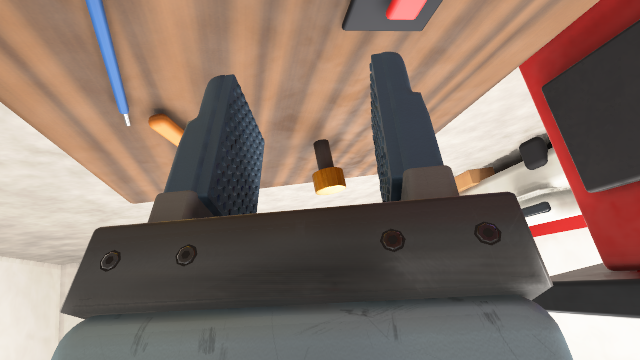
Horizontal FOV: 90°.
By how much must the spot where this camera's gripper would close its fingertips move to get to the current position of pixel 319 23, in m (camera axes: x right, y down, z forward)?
(0.003, -0.085, 0.110)

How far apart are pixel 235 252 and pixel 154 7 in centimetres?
19.8

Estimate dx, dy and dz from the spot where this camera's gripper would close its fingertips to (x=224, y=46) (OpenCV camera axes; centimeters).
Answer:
(-6.8, -7.0, 11.3)

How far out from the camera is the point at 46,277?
17.057ft

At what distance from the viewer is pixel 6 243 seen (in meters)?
3.74

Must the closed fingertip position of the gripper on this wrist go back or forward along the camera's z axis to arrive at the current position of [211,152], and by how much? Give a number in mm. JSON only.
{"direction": "back", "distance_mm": 33}

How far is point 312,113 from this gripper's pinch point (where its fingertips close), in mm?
243

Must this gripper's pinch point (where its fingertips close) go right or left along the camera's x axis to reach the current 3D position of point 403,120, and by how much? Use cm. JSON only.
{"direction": "right", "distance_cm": 2.7}

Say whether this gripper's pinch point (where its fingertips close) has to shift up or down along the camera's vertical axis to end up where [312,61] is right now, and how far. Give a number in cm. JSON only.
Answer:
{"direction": "up", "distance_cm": 7.2}

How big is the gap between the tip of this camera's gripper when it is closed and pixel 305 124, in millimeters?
264

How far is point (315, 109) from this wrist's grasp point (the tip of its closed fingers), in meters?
0.24

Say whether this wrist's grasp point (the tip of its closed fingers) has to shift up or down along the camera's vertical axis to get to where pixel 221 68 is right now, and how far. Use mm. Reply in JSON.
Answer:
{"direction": "up", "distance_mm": 61}

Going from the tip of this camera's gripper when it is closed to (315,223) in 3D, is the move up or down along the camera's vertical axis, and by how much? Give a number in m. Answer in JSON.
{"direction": "down", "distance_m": 0.039}

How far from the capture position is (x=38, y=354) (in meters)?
4.78

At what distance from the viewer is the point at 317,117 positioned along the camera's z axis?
0.38m

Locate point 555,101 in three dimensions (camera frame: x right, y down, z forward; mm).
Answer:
(440, -147, 600)

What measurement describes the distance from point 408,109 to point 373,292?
5.4cm

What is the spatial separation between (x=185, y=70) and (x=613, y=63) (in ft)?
2.06

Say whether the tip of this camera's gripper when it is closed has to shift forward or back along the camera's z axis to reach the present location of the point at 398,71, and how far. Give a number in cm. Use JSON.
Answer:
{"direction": "back", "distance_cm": 2.7}

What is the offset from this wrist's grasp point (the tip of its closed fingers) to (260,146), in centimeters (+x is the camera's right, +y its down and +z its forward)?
(-2.1, 1.6, 0.8)
